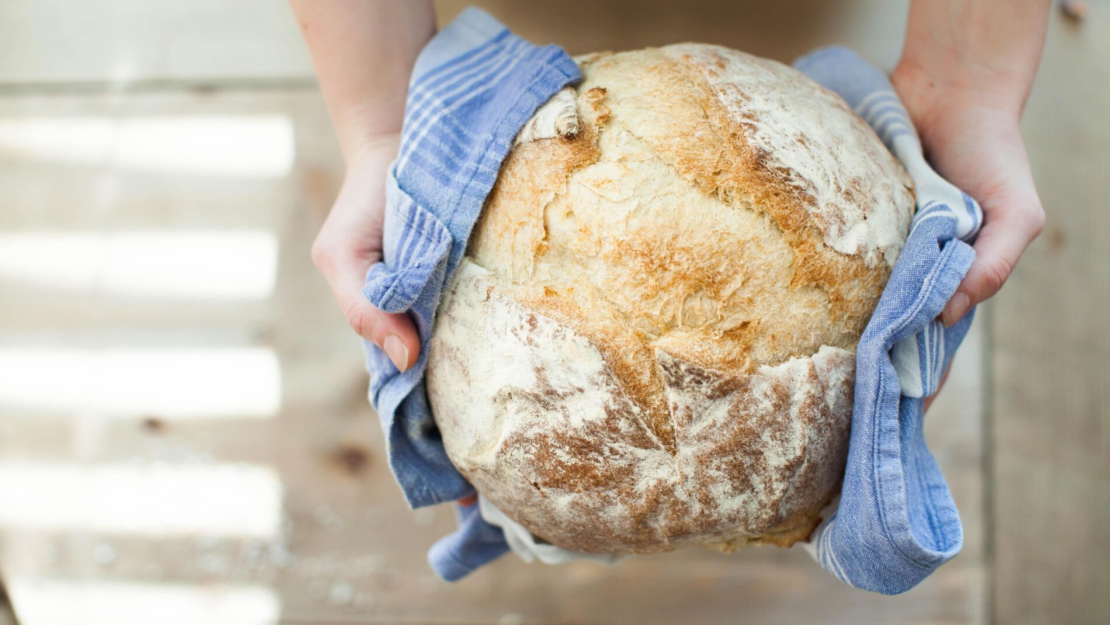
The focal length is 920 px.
At what distance from the camera does the blue striped kitchen towel located at column 439, row 230 appear? -> Its depth is about 461 millimetres.
How wide must the gripper open to fit around the round loaf of bread located at column 667, row 306? -> Probably around 257 millimetres.
Please determine how far apart the blue striped kitchen towel located at column 439, row 230 and the round loaf of bread located at column 667, row 306 are. -> Close to 120 millimetres.
Checking: how far is the round loaf of bread located at column 667, row 306 from my camera right now? -> About 440 millimetres from the camera.
